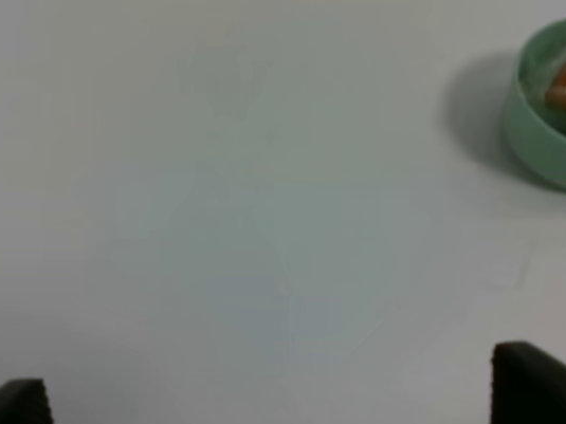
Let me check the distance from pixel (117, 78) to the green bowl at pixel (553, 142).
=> 303 mm
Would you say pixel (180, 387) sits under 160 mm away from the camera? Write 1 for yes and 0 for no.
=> 0
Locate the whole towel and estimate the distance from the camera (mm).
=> The camera can't see the whole towel from here.
